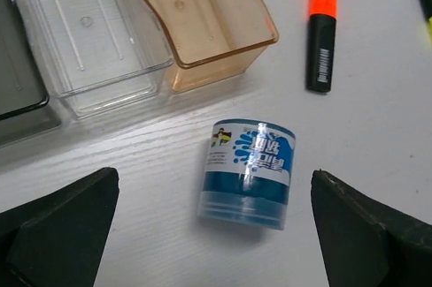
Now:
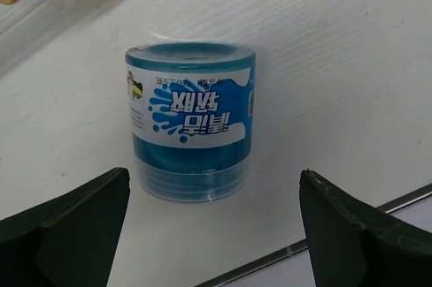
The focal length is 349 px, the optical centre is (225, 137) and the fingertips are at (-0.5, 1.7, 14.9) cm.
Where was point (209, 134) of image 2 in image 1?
[271, 169]
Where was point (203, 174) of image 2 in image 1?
[262, 199]
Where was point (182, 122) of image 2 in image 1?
[255, 157]
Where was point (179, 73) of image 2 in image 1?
[258, 126]
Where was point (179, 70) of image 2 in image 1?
[258, 124]
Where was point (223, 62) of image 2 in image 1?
[283, 128]
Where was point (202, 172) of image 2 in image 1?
[261, 198]
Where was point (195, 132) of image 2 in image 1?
[262, 165]
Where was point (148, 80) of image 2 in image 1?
[237, 129]
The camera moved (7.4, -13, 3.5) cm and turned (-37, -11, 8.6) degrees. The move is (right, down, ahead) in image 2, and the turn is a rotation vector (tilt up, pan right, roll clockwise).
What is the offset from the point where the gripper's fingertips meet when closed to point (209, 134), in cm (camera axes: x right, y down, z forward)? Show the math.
Same point in image 1: (271, 169)
Lens distortion: small
With the camera's turn undone = (271, 169) rotated by (37, 11, -8.6) degrees = (345, -100)
Shift in y = -100 - 134 = -234 px
Pixels from centre = -100 - 137 = -237 px
Depth = (focal length * move down - pixels from centre * move ahead) / shift = (349 * (-13) - (-237) * 3.5) / (-234) = (-4537 - (-829.5)) / (-234) = -3707.5 / (-234) = 15.8 cm
Right of the camera = (x - centre x) * depth / focal length = (209 - 225) * 15.8 / 349 = -0.7 cm
Down from the camera = (y - centre y) * depth / focal length = (134 - 137) * 15.8 / 349 = -0.1 cm
From the fingertips = (right, down, depth) - fingertips = (-0.7, -0.1, 15.8) - (-0.5, 1.7, 14.9) = (-0.2, -1.8, 0.9) cm
Between the fingers? no
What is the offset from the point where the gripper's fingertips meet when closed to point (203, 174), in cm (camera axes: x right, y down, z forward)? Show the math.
Same point in image 1: (262, 199)
Lens distortion: small
With the camera's turn undone = (262, 199) rotated by (37, 11, -8.6) degrees = (334, -57)
Shift in y = -57 - 174 = -231 px
Pixels from centre = -57 - 137 = -194 px
Depth = (focal length * move down - pixels from centre * move ahead) / shift = (349 * (-13) - (-194) * 3.5) / (-231) = (-4537 - (-679)) / (-231) = -3858 / (-231) = 16.7 cm
Right of the camera = (x - centre x) * depth / focal length = (203 - 225) * 16.7 / 349 = -1.1 cm
Down from the camera = (y - centre y) * depth / focal length = (174 - 137) * 16.7 / 349 = 1.8 cm
From the fingertips = (right, down, depth) - fingertips = (-1.1, 1.8, 16.7) - (-0.5, 1.7, 14.9) = (-0.6, 0.1, 1.8) cm
Between the fingers? maybe
